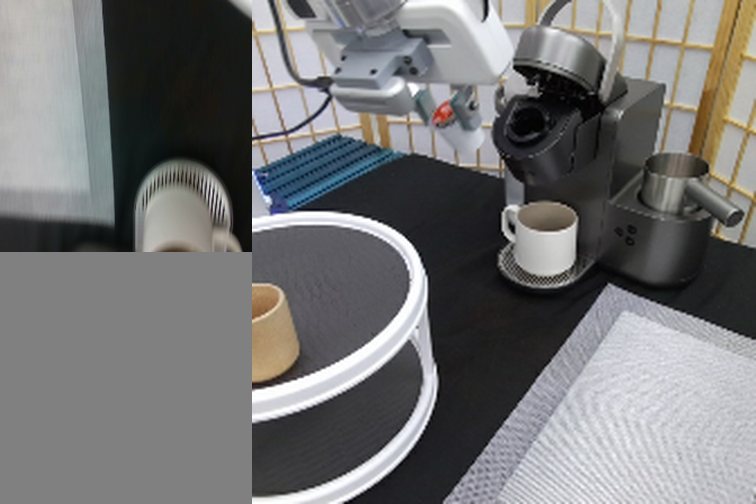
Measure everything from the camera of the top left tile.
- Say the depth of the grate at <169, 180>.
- 40.1 cm.
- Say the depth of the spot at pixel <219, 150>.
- Close to 40.8 cm.
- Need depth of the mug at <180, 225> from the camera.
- Roughly 33.8 cm from the viewpoint.
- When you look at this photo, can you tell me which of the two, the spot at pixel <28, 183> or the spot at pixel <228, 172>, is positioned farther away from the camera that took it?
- The spot at pixel <28, 183> is farther.
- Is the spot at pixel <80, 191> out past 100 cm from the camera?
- Nope.
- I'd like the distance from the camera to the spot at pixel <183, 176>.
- 40.1 cm from the camera.
